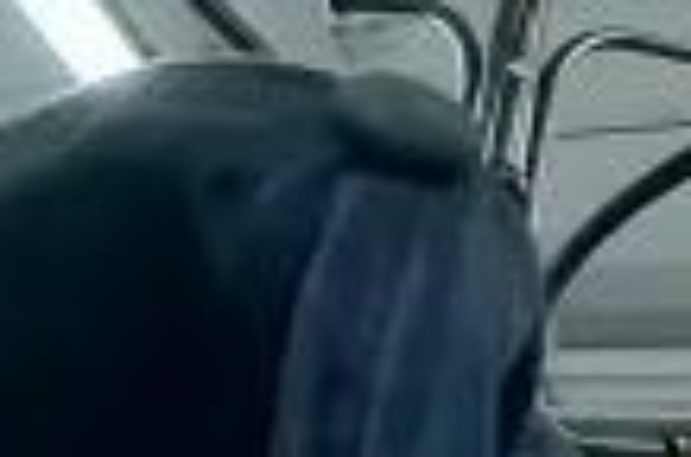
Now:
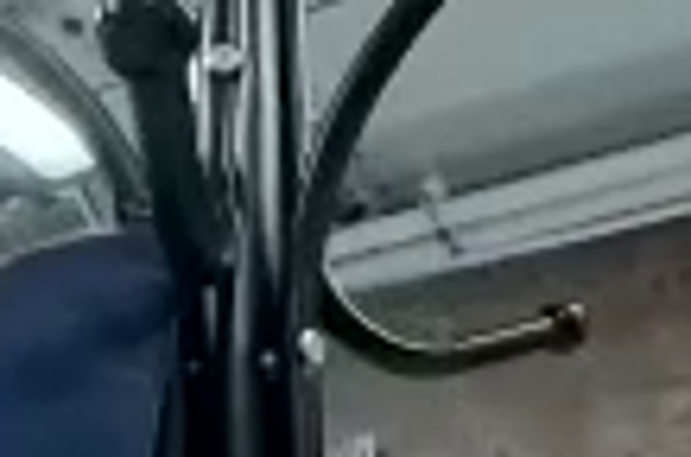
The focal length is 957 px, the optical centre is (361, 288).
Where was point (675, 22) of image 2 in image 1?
out of view
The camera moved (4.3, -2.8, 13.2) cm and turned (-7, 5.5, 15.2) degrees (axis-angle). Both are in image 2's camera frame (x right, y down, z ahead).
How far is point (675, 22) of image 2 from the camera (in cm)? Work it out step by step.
Same point in image 1: out of view, so can't triangulate
Estimated depth ≈ 252.4 cm
